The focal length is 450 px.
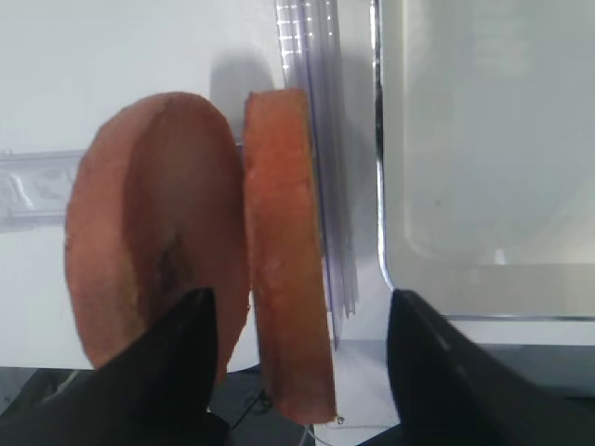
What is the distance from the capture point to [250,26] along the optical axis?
168 mm

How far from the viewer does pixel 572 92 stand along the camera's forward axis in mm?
162

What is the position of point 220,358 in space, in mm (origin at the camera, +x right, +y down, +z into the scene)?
(-25, 50, 147)

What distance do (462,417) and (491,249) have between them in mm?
134

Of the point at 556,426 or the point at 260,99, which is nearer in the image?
the point at 556,426

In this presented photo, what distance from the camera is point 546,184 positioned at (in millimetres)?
178

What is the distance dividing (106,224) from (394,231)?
4.85 inches

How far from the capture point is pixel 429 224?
7.52 inches

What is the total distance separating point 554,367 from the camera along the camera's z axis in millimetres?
227

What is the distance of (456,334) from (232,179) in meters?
0.099

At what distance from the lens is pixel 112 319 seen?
10.3cm

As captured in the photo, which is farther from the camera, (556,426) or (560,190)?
(560,190)

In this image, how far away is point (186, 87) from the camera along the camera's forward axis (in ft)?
0.594

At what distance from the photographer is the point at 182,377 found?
9.2 centimetres

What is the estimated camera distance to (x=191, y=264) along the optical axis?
12.8cm

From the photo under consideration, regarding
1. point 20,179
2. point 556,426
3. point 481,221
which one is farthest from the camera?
point 20,179

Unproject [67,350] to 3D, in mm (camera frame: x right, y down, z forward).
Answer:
(-128, 82, 255)

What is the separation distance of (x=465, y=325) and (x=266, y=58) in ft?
0.494

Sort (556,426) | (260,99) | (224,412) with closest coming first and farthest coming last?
(556,426) → (260,99) → (224,412)

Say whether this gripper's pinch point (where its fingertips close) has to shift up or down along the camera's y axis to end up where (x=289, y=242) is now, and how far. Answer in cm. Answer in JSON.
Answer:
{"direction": "up", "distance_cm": 1.9}

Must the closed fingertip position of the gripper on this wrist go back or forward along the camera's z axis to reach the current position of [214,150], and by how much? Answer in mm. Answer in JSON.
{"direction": "forward", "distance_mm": 29}

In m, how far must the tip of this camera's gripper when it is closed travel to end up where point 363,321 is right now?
0.108

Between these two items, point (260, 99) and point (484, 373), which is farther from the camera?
point (260, 99)

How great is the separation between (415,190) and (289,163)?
96mm

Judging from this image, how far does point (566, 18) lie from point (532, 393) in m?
0.133

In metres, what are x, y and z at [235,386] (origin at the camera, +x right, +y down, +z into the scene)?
(-0.036, 0.107, 0.265)

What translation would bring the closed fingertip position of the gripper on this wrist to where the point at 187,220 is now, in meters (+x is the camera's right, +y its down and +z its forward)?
(-0.032, -0.023, 0.007)
